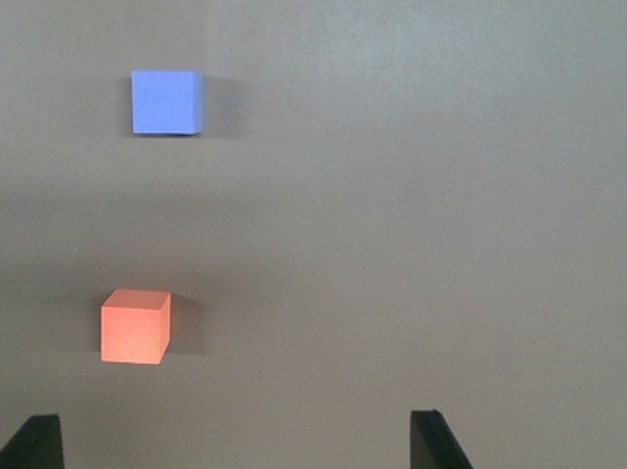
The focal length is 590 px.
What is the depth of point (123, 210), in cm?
65.4
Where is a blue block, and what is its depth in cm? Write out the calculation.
Position in the image: (168, 97)
Edges: (167, 71), (167, 133)
Apparent size = 133 - 71 = 62 px
Actual size ≈ 6.0 cm
Depth = focal length · actual size / apparent size = 590 · 6.0 / 62 = 57.1 cm
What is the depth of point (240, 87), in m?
0.63
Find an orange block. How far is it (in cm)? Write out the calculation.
Position in the image: (135, 315)
Edges: (136, 291), (136, 362)
Apparent size = 362 - 291 = 71 px
Actual size ≈ 7.8 cm
Depth = focal length · actual size / apparent size = 590 · 7.8 / 71 = 64.8 cm
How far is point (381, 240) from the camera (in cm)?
65.1
